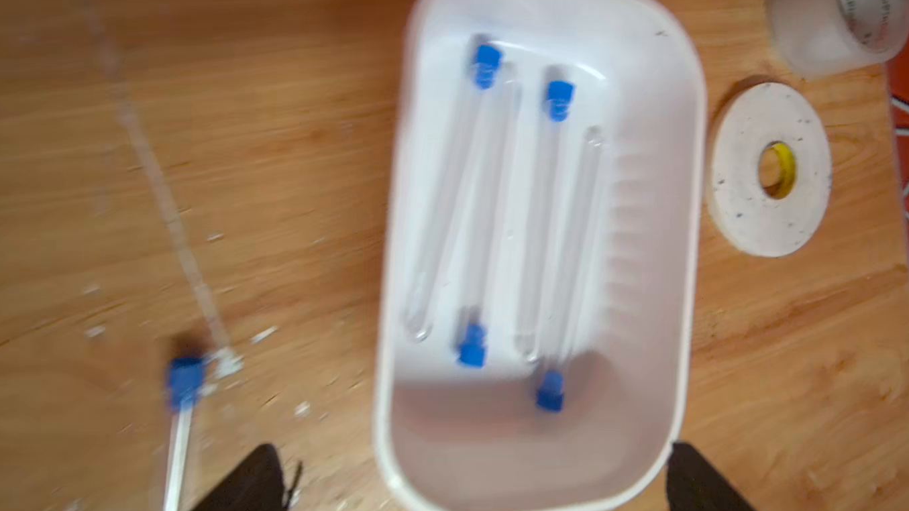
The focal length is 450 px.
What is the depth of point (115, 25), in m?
0.211
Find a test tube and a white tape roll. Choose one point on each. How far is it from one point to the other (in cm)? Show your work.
Test tube: pixel (481, 74), depth ≈ 26.1 cm
White tape roll: pixel (767, 225), depth ≈ 33.8 cm
Gap in the image plane ≈ 23.1 cm
Depth gap = 33.8 − 26.1 = 7.7 cm
Distance = √(gap in the image plane² + depth gap²) = √(23.1² + 7.7²) = 24.3 cm
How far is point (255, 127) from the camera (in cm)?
23.1
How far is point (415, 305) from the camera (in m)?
0.254
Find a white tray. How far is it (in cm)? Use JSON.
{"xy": [486, 463], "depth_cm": 24.7}
